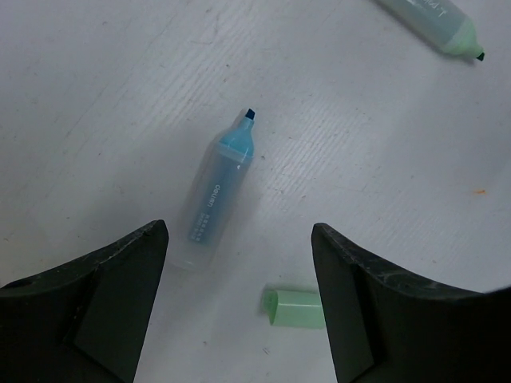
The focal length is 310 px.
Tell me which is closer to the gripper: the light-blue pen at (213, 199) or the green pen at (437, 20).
The light-blue pen
